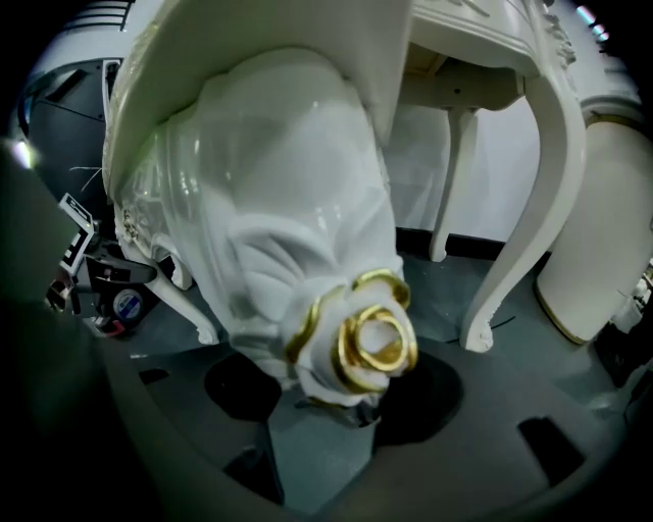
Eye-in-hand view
how far the surface at (x=455, y=267) from the surface at (x=412, y=192)
A rough figure will do. Say it as you would aloud.
twelve inches
Which is the more faraway one, the surface at (x=428, y=290) or the surface at (x=412, y=230)?
the surface at (x=412, y=230)
Which of the surface at (x=409, y=158) and the surface at (x=455, y=267) is at the greater distance from the camera?
the surface at (x=455, y=267)
Looking at this photo, what's the depth of the surface at (x=417, y=273)? A rough figure will do. Say it as you would aloud.
nineteen inches
Is it more than 30 inches from the camera to the surface at (x=417, y=208)? Return a boolean.
false
Can you tell how far the surface at (x=412, y=192) is from the camera? A rough figure will do. Say it as you would aloud.
eighteen inches
